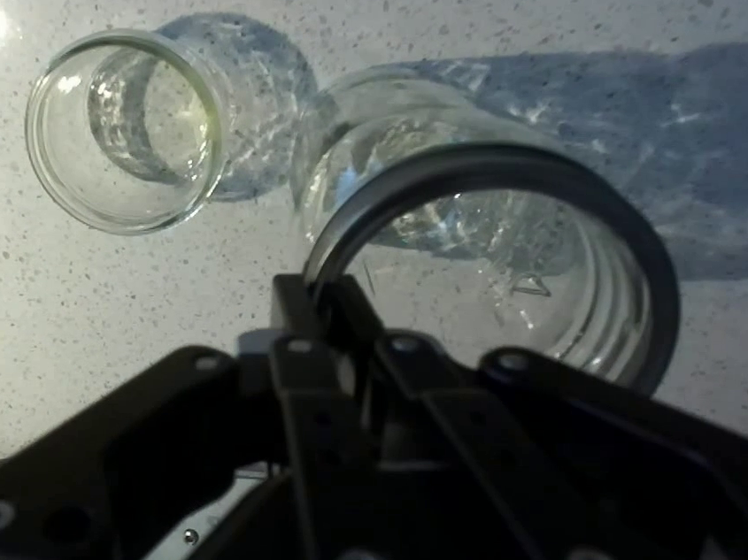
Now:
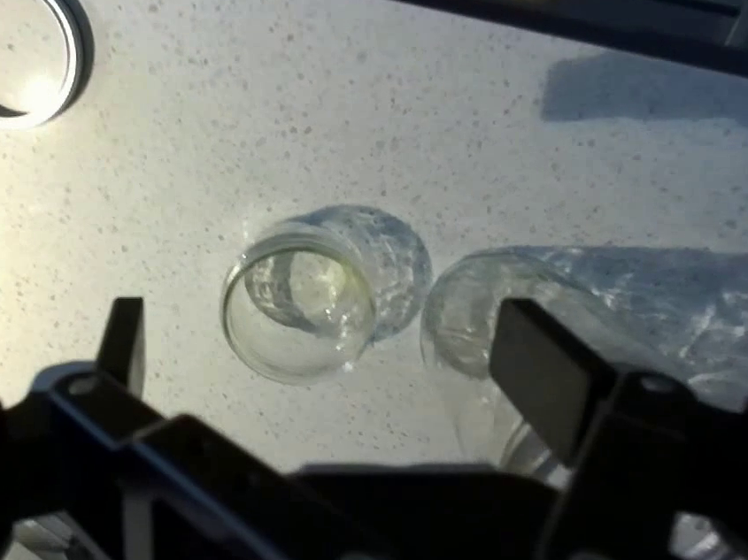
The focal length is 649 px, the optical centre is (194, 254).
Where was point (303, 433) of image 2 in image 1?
[186, 320]
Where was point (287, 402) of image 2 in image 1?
[163, 281]
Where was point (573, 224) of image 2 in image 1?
[495, 18]
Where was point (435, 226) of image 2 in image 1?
[318, 33]
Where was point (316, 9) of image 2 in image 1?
out of view
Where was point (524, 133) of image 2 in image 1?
out of view
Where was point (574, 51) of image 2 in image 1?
out of view
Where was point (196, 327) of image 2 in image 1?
[42, 191]
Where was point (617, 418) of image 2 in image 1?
on the gripper
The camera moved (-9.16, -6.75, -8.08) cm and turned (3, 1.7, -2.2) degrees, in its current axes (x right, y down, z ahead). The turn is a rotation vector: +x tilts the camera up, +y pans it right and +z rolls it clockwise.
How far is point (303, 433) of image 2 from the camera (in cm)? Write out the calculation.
Match in image 1: (186, 320)
Lens distortion: small
Corrected for the turn = (186, 320) rotated by (-3, -1.7, 2.2) degrees = (163, 354)
Shift in x = 163 - 303 = -140 px
Pixels from centre = 163 - 194 = -31 px
Depth = (focal length * move right - pixels from centre * move ahead) / shift = (649 * (-9.16) - (-31) * (-8.08)) / (-140) = (-5944.84 - 250.48) / (-140) = -6195.32 / (-140) = 44.3 cm
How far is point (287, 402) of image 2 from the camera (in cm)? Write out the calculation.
Match in image 1: (163, 281)
Lens distortion: small
Corrected for the turn = (163, 281) rotated by (-3, -1.7, 2.2) degrees = (142, 314)
Shift in x = 142 - 287 = -145 px
Pixels from centre = 142 - 194 = -52 px
Depth = (focal length * move right - pixels from centre * move ahead) / shift = (649 * (-9.16) - (-52) * (-8.08)) / (-145) = (-5944.84 - 420.16) / (-145) = -6365 / (-145) = 43.9 cm
